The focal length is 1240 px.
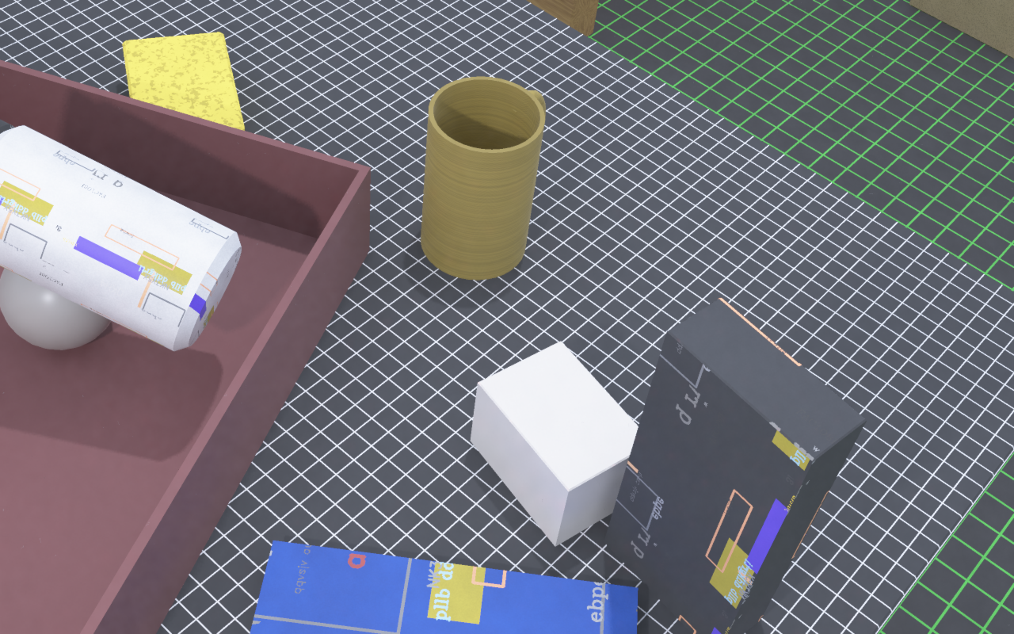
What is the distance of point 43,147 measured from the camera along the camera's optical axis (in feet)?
2.153

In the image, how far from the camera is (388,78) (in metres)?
0.948

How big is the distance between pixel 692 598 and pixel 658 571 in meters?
0.025

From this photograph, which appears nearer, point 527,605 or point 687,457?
point 687,457

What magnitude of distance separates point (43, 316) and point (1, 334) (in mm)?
65

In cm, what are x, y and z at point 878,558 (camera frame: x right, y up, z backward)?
(21.3, -13.8, -70.8)

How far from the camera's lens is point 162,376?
740 millimetres

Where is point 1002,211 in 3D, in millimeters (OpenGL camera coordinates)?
(848, 181, -2115)

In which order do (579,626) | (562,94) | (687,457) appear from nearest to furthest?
(687,457)
(579,626)
(562,94)

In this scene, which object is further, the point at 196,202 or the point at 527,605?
the point at 196,202

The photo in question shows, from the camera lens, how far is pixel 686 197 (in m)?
0.892

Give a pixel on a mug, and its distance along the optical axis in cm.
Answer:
(478,181), 75.2 cm

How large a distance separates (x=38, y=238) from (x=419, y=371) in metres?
0.237

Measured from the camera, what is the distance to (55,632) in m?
0.629

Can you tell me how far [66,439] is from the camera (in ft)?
2.312

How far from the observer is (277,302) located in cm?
78.7

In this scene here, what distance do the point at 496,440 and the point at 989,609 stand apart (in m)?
1.142

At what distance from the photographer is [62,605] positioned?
639 mm
